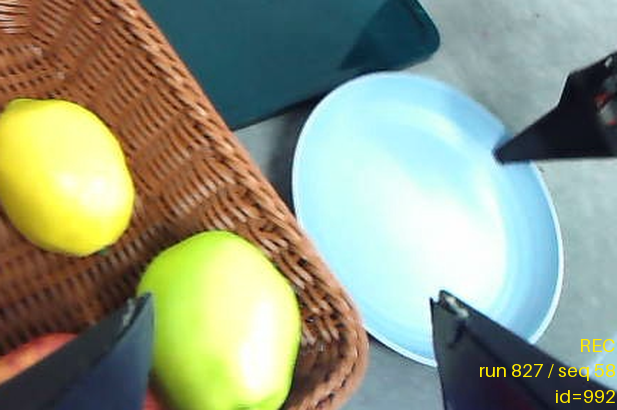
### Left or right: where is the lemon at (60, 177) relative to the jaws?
Left

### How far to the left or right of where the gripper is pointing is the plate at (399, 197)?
Right by 7 cm

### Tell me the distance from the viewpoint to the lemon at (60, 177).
Around 28 cm

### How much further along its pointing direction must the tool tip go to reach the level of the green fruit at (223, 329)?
Around 12 cm

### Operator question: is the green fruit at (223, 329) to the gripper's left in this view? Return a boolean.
True

